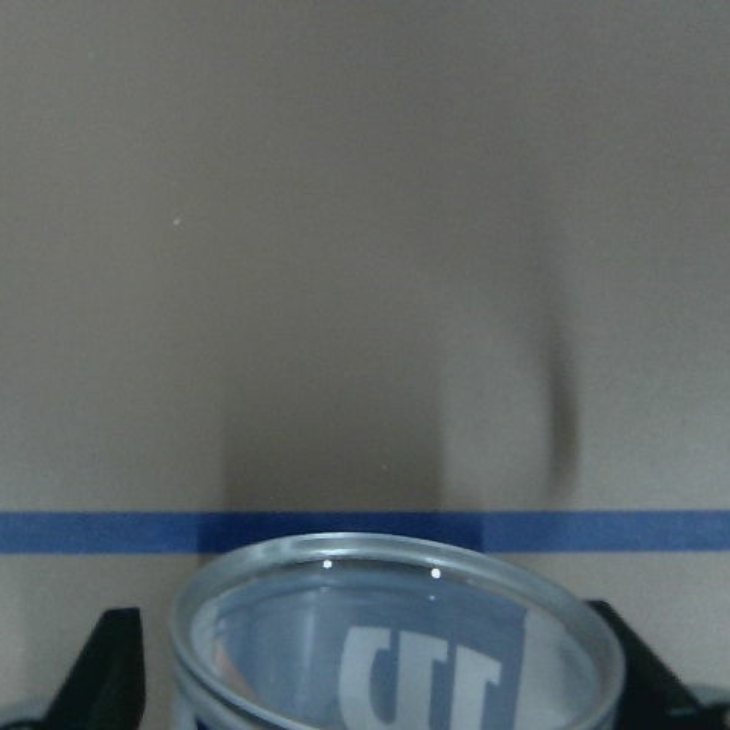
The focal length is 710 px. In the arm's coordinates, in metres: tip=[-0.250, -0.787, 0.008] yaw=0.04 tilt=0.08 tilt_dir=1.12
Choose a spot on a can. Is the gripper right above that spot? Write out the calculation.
Can: at (327, 630)
Going straight down, the gripper lands at: (350, 621)
Gap right in the picture ≈ -0.005 m
Gap up in the picture ≈ -0.001 m
Picture right, in the arm's axes = (cos(yaw), sin(yaw)) = (cos(0.04), sin(0.04)) = (0.999, 0.040)
Picture up, in the arm's axes = (-sin(yaw), cos(yaw)) = (-0.040, 0.999)
Move = gap right · picture right + gap up · picture up = -0.005 · (0.999, 0.040) + (-0.001) · (-0.040, 0.999) = (-0.005, -0.001) m
Target = tip + move = (-0.250, -0.787) + (-0.005, -0.001) = (-0.255, -0.788) m
Length of the move = √((-0.005)² + (-0.001)²) = 0.005 m
Lined up (within 0.02 m)? 0.005 < 0.02, so yes
